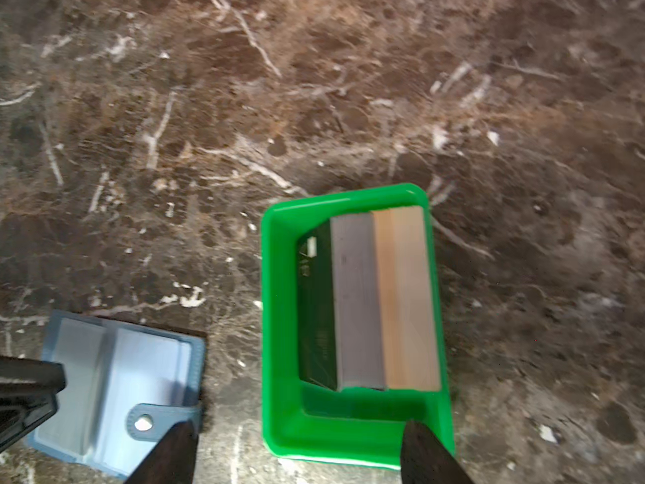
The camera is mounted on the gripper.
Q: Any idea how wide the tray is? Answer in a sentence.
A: I'd put it at 9.5 cm.
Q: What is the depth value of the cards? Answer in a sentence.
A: The depth is 17.3 cm.
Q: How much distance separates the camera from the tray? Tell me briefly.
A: 17.0 cm from the camera.
